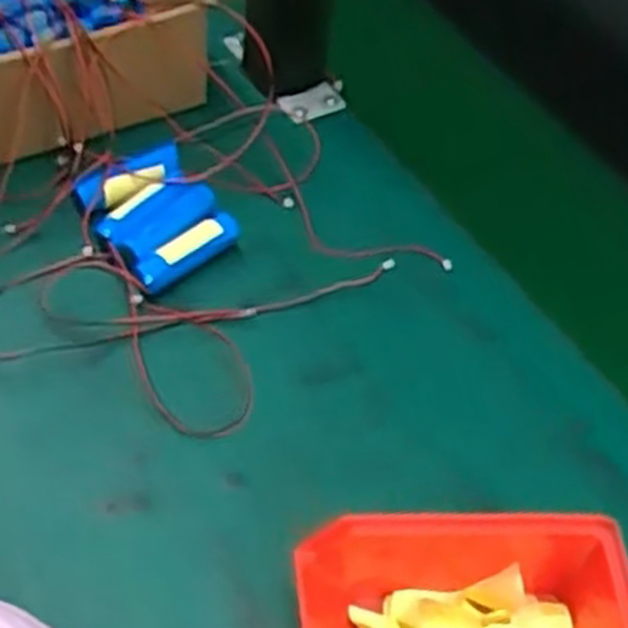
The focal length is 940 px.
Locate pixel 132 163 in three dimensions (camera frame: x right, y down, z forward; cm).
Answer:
(-10.7, -8.5, 56.9)

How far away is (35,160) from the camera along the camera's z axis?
0.576m

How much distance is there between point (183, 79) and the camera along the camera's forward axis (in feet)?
2.037

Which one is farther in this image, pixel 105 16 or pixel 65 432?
pixel 105 16

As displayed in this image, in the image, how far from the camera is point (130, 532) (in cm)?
43.0

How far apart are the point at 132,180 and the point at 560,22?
909mm

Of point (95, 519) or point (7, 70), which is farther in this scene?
point (7, 70)

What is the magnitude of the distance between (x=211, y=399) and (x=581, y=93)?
1.095 meters

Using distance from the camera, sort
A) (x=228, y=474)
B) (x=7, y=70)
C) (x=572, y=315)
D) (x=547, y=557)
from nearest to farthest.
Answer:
(x=547, y=557) < (x=228, y=474) < (x=7, y=70) < (x=572, y=315)

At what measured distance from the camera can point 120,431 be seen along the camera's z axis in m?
0.465

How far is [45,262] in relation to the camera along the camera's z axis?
53.7 cm

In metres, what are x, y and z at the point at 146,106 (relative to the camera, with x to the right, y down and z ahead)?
(-0.102, -0.122, 0.591)

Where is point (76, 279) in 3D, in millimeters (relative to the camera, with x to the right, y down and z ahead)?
(-129, -17, 513)

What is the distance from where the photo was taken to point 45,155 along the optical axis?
22.70 inches

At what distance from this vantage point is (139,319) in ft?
1.675

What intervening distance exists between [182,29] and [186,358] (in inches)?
8.25

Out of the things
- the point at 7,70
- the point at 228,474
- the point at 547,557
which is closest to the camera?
the point at 547,557

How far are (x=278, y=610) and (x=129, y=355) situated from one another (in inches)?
6.39

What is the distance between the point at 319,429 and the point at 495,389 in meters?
0.101

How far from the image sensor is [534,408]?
0.504 meters

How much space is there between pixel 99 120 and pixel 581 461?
0.335 metres

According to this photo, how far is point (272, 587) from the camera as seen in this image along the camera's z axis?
1.384ft

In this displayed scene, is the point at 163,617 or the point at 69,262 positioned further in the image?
the point at 69,262
